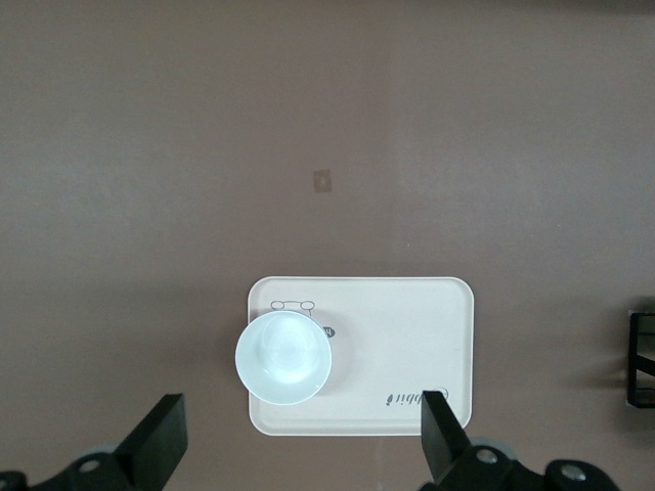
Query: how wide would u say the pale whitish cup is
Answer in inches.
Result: 4.7
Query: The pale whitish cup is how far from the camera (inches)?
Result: 20.9
